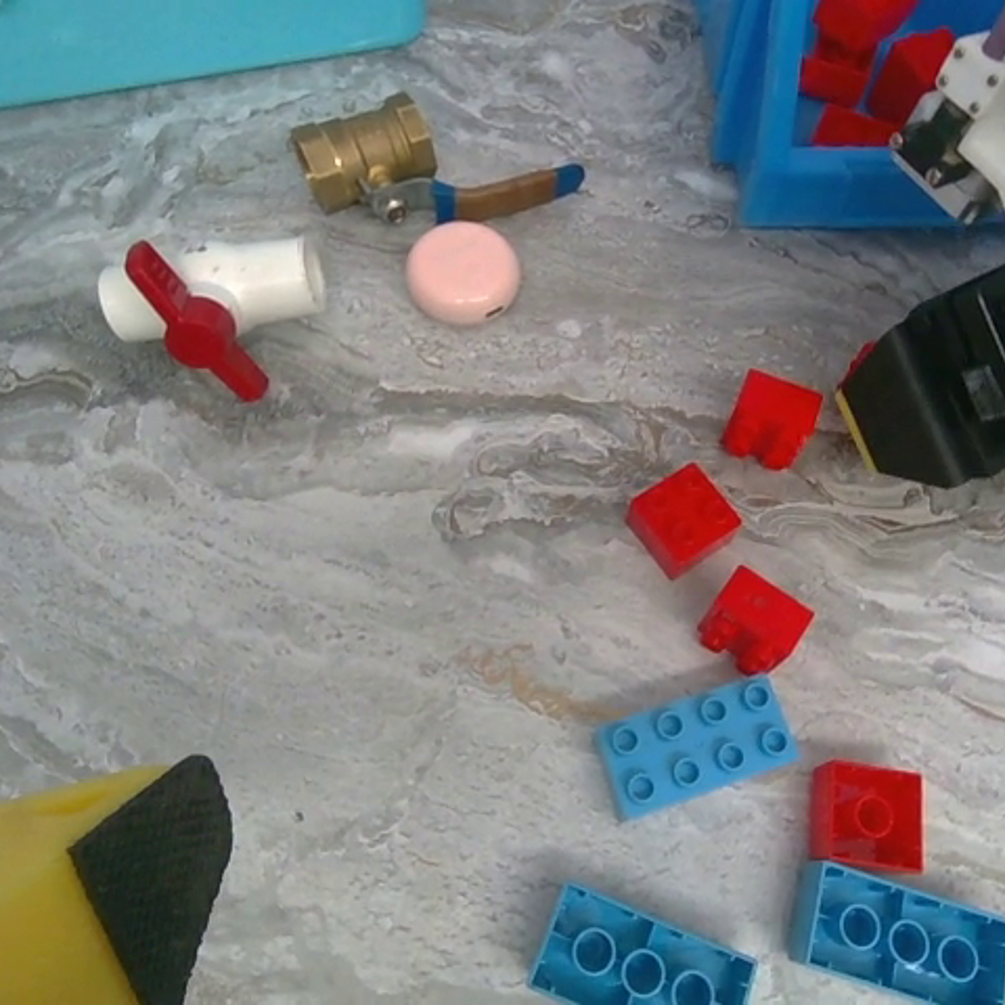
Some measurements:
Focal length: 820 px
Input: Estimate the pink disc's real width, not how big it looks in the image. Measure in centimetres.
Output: 4.8 cm
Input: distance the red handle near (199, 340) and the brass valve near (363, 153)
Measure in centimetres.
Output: 11.8 cm
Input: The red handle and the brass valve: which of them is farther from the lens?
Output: the brass valve
